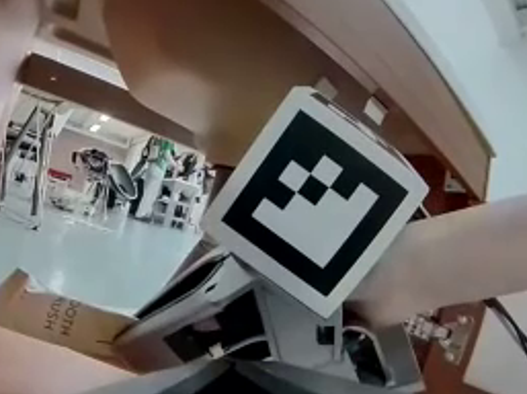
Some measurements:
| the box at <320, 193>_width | 2.5 inches. |
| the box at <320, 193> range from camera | 4.4 inches. |
